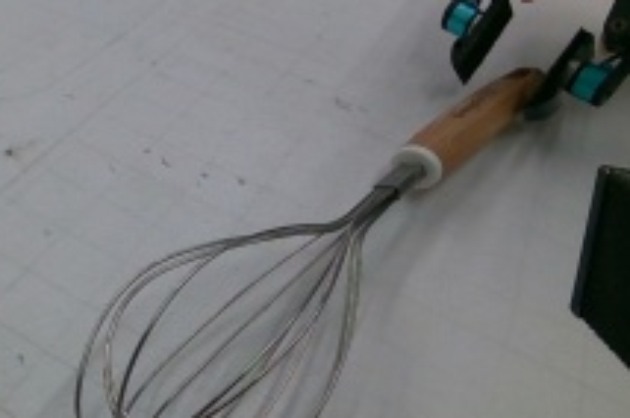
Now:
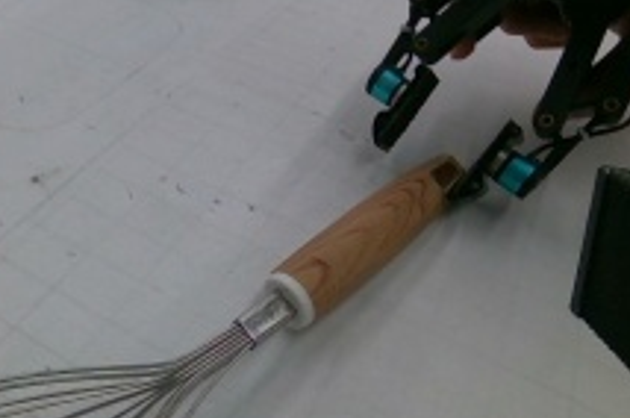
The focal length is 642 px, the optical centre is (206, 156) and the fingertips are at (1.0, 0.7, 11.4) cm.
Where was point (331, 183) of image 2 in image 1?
[326, 155]
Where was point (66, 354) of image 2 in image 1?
[41, 342]
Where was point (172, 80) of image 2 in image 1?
[157, 47]
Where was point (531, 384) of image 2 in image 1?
[540, 367]
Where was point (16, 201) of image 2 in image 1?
out of view
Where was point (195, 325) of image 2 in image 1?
[179, 307]
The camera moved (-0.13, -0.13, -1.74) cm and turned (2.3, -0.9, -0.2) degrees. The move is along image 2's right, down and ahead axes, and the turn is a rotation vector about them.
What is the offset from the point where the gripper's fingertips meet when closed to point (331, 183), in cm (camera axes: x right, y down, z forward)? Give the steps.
Same point in image 1: (326, 155)
Lens distortion: small
Without the rotation = (326, 155) rotated by (-2.3, 0.9, 0.2) degrees = (337, 181)
Shift in x = 337 - 331 = 6 px, too small to triangulate
Estimated depth ≈ 28.3 cm
Right of the camera = (x - centre x) × depth / focal length = (331 - 206) × 28.3 / 642 = 5.5 cm
Down from the camera = (y - centre y) × depth / focal length = (183 - 156) × 28.3 / 642 = 1.2 cm
Offset = (right, down, depth) - fingertips = (5.5, 1.2, 28.3) - (1.0, 0.7, 11.4) = (4.5, 0.5, 16.9) cm
Between the fingers? no
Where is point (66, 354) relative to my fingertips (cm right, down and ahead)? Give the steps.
Same point in image 1: (41, 342)
Lens distortion: small
Without the rotation = (41, 342) rotated by (-2.3, 0.9, 0.2) degrees = (49, 369)
Shift in x = 49 - 66 = -17 px
Pixels from centre = 49 - 206 = -157 px
Depth = (focal length × move right - pixels from centre × move ahead) / shift = (642 × (-0.13) - (-157) × (-1.74)) / (-17) = (-83.46 - 273.18) / (-17) = -356.64 / (-17) = 21.0 cm
Right of the camera = (x - centre x) × depth / focal length = (66 - 206) × 21.0 / 642 = -4.6 cm
Down from the camera = (y - centre y) × depth / focal length = (354 - 156) × 21.0 / 642 = 6.5 cm
Offset = (right, down, depth) - fingertips = (-4.6, 6.5, 21.0) - (1.0, 0.7, 11.4) = (-5.6, 5.8, 9.6) cm
Between the fingers? no
